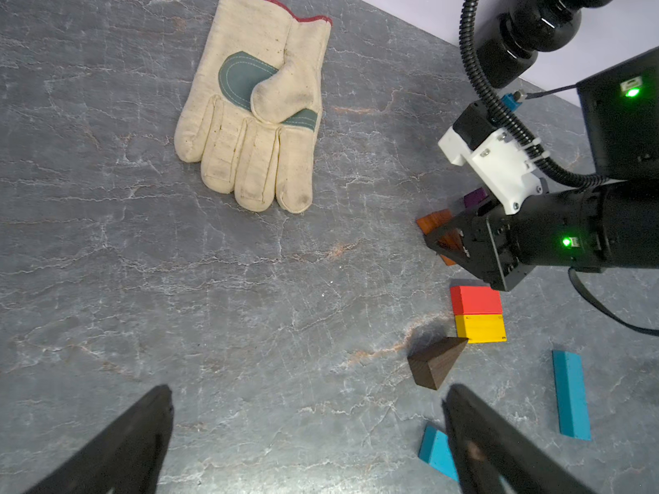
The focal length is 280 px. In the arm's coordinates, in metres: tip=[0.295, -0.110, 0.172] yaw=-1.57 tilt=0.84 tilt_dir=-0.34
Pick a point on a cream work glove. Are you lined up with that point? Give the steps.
Cream work glove: at (251, 112)
Spot straight below the gripper: (239, 363)
Offset right in the picture ≈ -0.007 m (as if seen from straight overhead; perspective puts the point's pixel right of the landing spot)
Offset up in the picture ≈ 0.217 m
Picture right, in the arm's axes = (cos(yaw), sin(yaw)) = (cos(-1.57), sin(-1.57)) = (0.001, -1.000)
Picture up, in the arm's axes = (-sin(yaw), cos(yaw)) = (1.000, 0.001)
Move = offset right * picture right + offset up * picture up = -0.007 * (0.001, -1.000) + 0.217 * (1.000, 0.001) = (0.217, 0.007) m
Target = tip + move = (0.295, -0.110) + (0.217, 0.007) = (0.512, -0.103) m
Length of the move = sqrt(0.217^2 + 0.007^2) = 0.217 m
Lined up (within 0.02 m)? 0.217 >= 0.02, so no
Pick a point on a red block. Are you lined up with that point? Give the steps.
Red block: at (471, 299)
Spot straight below the gripper: (239, 363)
Offset right in the picture ≈ 0.252 m
Offset up in the picture ≈ 0.058 m
Picture right, in the arm's axes = (cos(yaw), sin(yaw)) = (cos(-1.57), sin(-1.57)) = (0.001, -1.000)
Picture up, in the arm's axes = (-sin(yaw), cos(yaw)) = (1.000, 0.001)
Move = offset right * picture right + offset up * picture up = 0.252 * (0.001, -1.000) + 0.058 * (1.000, 0.001) = (0.058, -0.252) m
Target = tip + move = (0.295, -0.110) + (0.058, -0.252) = (0.353, -0.362) m
Length of the move = sqrt(0.058^2 + (-0.252)^2) = 0.259 m
Lined up (within 0.02 m)? 0.259 >= 0.02, so no
